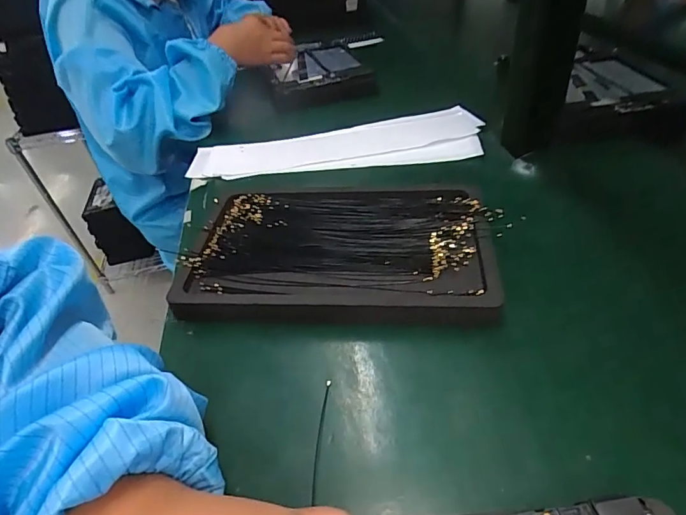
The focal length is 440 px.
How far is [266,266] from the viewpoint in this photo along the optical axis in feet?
1.193

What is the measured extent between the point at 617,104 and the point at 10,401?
1.875 feet

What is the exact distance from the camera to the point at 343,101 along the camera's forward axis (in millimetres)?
643

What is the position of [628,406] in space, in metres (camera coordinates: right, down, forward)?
(0.167, 0.087, 0.257)

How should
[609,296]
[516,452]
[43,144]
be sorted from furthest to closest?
[43,144]
[609,296]
[516,452]

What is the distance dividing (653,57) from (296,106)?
0.503 meters

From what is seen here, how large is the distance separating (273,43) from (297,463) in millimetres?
574

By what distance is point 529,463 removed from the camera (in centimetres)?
23.8

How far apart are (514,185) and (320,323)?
9.53 inches

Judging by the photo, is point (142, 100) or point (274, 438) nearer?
point (274, 438)

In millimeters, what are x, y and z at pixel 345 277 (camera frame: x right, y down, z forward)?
(2, 16, 345)

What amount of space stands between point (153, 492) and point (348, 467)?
104 millimetres

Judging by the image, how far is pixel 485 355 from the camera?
28.5 cm

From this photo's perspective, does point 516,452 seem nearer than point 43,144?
Yes

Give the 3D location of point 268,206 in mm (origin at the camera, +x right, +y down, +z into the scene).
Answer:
(-72, -49, 424)

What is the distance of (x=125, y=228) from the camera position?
4.872 ft

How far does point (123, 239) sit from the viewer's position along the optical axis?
150.4cm

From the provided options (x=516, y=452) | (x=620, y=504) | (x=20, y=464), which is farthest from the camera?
(x=516, y=452)

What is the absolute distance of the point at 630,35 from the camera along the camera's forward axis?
1.947ft

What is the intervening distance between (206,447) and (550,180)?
0.407m

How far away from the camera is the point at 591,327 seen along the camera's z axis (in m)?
0.304

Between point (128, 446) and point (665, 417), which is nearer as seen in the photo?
point (128, 446)

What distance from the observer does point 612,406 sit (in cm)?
25.8
